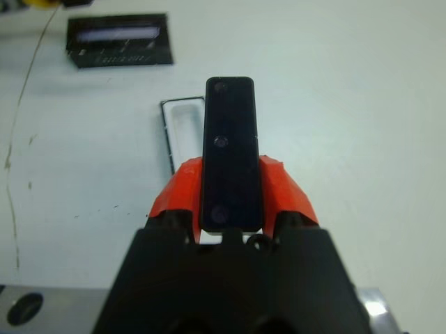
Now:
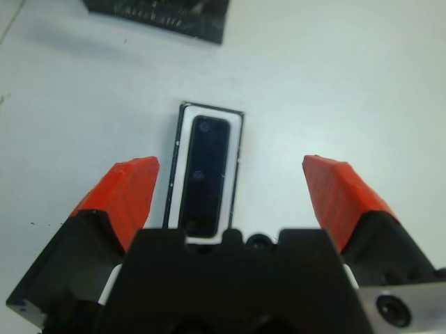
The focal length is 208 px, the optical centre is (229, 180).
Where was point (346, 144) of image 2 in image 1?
[283, 100]
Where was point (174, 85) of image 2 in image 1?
[151, 97]
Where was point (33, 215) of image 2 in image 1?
[76, 212]
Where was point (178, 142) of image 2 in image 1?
[166, 127]
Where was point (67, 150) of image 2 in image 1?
[89, 160]
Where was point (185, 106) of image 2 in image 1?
[163, 104]
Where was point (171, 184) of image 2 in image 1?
[170, 155]
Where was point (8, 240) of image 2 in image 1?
[60, 237]
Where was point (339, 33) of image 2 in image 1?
[250, 34]
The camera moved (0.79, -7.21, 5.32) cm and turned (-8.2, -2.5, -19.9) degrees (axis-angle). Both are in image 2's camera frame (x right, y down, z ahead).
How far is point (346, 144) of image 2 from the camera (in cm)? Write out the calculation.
Match in image 1: (283, 100)
Lens distortion: small
Without the rotation = (283, 100) rotated by (8.2, 2.5, 19.9) degrees = (328, 90)
Disparity in y = 90 - 144 = -54 px
Pixels from centre = 90 - 180 = -90 px
Depth = (focal length × move down - pixels from centre × move ahead) / disparity = (208 × (-7.21) - (-90) × 5.32) / (-54) = (-1499.68 - (-478.8)) / (-54) = -1020.88 / (-54) = 18.9 cm
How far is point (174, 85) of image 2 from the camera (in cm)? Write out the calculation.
Match in image 1: (151, 97)
Lens distortion: small
Without the rotation = (151, 97) rotated by (8.2, 2.5, 19.9) degrees = (195, 40)
Disparity in y = 40 - 85 = -45 px
Pixels from centre = 40 - 180 = -140 px
Depth = (focal length × move down - pixels from centre × move ahead) / disparity = (208 × (-7.21) - (-140) × 5.32) / (-45) = (-1499.68 - (-744.8)) / (-45) = -754.88 / (-45) = 16.8 cm
